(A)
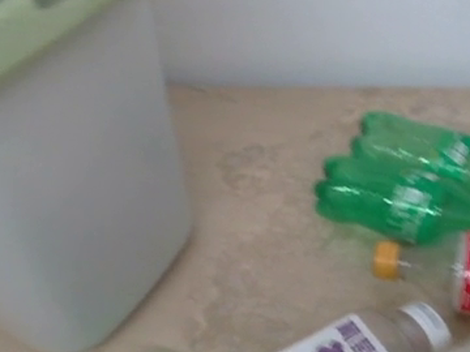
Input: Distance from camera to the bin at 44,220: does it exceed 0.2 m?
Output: yes
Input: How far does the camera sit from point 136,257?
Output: 0.409 m
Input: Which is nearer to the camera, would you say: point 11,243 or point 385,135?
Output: point 11,243
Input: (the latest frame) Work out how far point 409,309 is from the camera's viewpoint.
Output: 0.375 m
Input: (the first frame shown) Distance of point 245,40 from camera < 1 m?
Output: yes
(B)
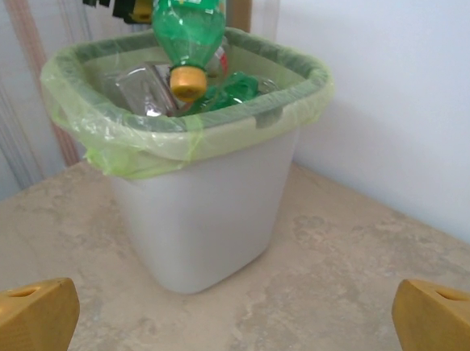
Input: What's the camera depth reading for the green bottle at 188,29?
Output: 0.258 m
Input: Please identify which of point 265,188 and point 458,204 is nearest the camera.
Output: point 265,188
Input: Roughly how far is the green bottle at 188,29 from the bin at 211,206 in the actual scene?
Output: 0.169 m
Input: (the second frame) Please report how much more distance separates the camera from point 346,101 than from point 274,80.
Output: 0.199 m
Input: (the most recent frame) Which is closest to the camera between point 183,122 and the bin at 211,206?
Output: point 183,122
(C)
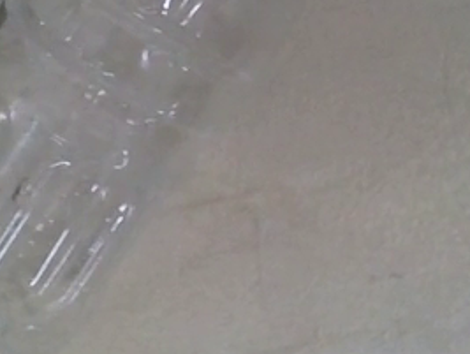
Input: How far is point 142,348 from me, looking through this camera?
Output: 0.210 m
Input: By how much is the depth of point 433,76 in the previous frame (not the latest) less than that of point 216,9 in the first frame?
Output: 0.159 m
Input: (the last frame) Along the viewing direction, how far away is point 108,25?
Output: 0.150 m
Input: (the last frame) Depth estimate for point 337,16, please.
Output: 0.195 m
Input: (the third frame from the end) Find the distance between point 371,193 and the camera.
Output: 0.448 m
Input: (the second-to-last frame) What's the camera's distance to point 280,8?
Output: 0.603 m
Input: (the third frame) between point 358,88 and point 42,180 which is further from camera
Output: point 358,88
